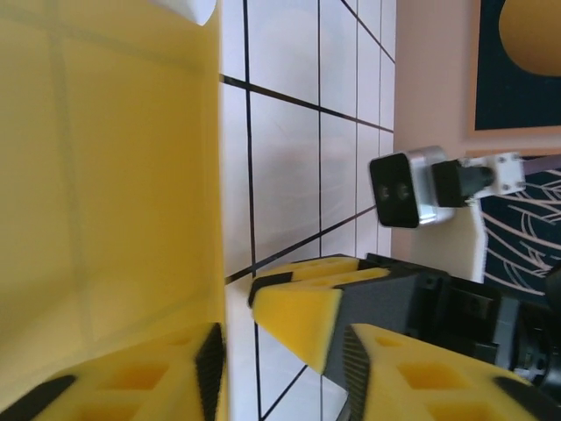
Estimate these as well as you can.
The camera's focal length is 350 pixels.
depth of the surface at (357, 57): 35 centimetres
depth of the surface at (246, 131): 19 centimetres
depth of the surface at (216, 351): 9 centimetres
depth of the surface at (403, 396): 6 centimetres
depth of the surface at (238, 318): 19 centimetres
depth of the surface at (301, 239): 25 centimetres
